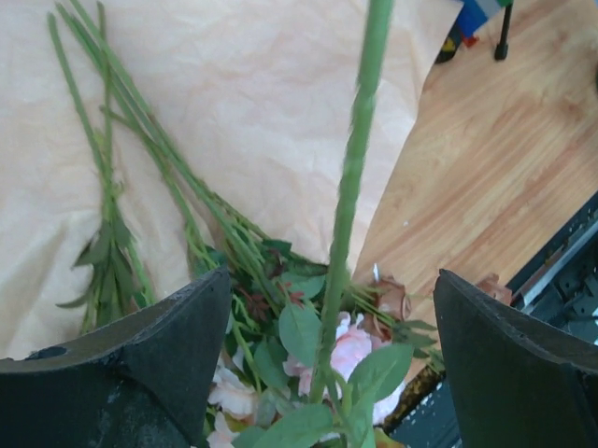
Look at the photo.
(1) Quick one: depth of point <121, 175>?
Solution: Approximately 0.371 m.
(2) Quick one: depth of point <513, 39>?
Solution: Approximately 0.518 m.
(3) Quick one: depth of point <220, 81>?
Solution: Approximately 0.404 m.
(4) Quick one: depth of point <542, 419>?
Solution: Approximately 0.067 m.
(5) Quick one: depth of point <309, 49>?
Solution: Approximately 0.428 m.
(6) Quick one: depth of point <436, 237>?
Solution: Approximately 0.451 m.
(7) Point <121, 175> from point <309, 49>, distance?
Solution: About 0.226 m apart.
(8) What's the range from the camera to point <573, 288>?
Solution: Its depth is about 0.486 m.
